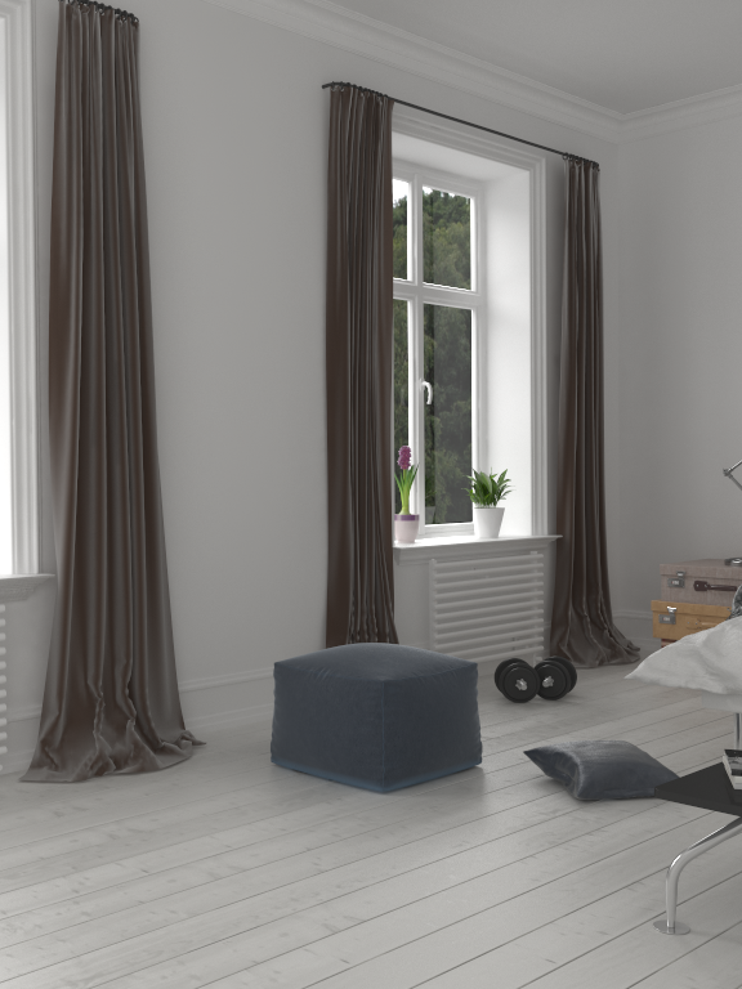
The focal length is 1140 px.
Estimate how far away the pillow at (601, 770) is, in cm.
368.5
